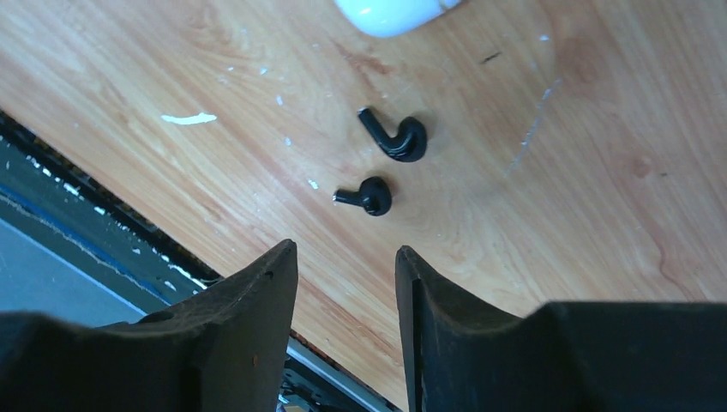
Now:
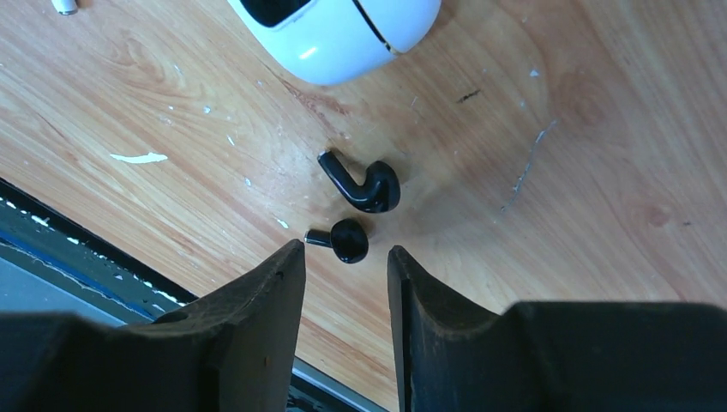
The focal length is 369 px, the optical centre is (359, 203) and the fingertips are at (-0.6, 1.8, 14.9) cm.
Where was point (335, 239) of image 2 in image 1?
[362, 195]
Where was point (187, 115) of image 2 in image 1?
[244, 76]
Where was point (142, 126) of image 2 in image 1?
[199, 87]
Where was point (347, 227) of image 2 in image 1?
[373, 185]
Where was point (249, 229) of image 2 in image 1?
[280, 191]
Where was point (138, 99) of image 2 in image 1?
[201, 61]
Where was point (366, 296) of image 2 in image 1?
[380, 261]
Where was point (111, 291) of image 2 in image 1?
[125, 267]
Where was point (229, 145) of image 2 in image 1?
[277, 105]
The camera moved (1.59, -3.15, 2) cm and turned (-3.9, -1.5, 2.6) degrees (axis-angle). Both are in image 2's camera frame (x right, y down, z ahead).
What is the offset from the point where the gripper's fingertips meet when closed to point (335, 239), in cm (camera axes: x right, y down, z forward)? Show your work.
Same point in image 1: (362, 195)
Lens distortion: small
With the camera's turn undone = (362, 195) rotated by (3.9, 1.5, -2.6) degrees = (371, 169)
Parallax in y = 169 - 239 = -70 px
Pixels from centre = 169 - 203 = -34 px
Depth = (focal length · move down - pixels from centre · move ahead) / parallax = (369 · (-3.15) - (-34) · 2) / (-70) = (-1162.35 - (-68)) / (-70) = -1094.35 / (-70) = 15.6 cm
Right of the camera = (x - centre x) · depth / focal length = (335 - 359) · 15.6 / 369 = -1.0 cm
Down from the camera = (y - centre y) · depth / focal length = (239 - 203) · 15.6 / 369 = 1.5 cm
From the fingertips = (right, down, depth) - fingertips = (-1.0, 1.5, 15.6) - (-0.6, 1.8, 14.9) = (-0.4, -0.3, 0.7) cm
Would closing now pinch that exact spot? maybe
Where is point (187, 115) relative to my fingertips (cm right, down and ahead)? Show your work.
Same point in image 1: (244, 76)
Lens distortion: small
With the camera's turn undone = (244, 76) rotated by (3.9, 1.5, -2.6) degrees = (245, 54)
Parallax in y = 54 - 115 = -61 px
Pixels from centre = 54 - 203 = -149 px
Depth = (focal length · move down - pixels from centre · move ahead) / parallax = (369 · (-3.15) - (-149) · 2) / (-61) = (-1162.35 - (-298)) / (-61) = -864.35 / (-61) = 14.2 cm
Right of the camera = (x - centre x) · depth / focal length = (187 - 359) · 14.2 / 369 = -6.6 cm
Down from the camera = (y - centre y) · depth / focal length = (115 - 203) · 14.2 / 369 = -3.4 cm
From the fingertips = (right, down, depth) - fingertips = (-6.6, -3.4, 14.2) - (-0.6, 1.8, 14.9) = (-6.0, -5.2, -0.7) cm
Would closing now pinch that exact spot? no
